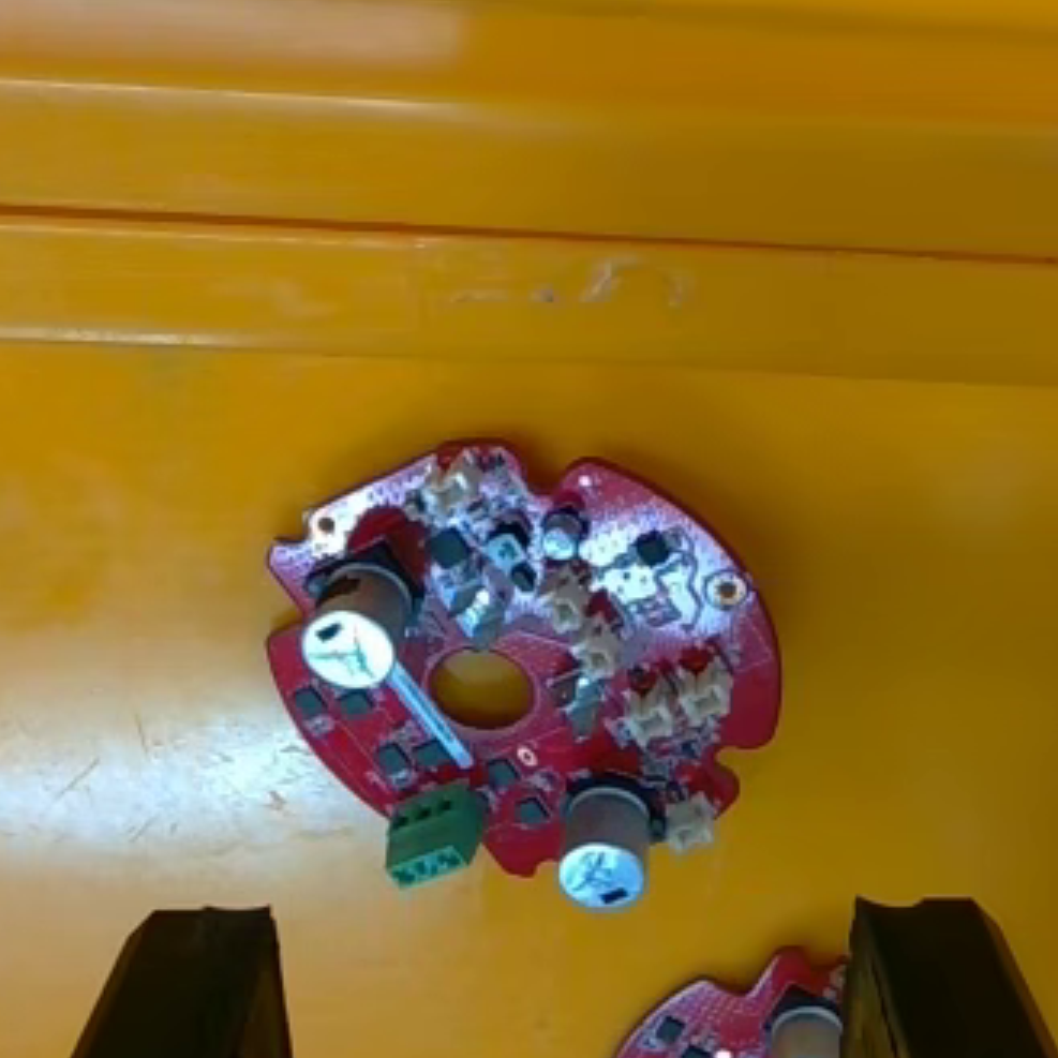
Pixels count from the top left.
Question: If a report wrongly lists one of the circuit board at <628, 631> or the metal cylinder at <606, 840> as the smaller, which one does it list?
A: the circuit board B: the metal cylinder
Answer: A: the circuit board

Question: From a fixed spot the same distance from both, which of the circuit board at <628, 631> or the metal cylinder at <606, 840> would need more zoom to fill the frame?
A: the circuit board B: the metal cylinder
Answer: B: the metal cylinder

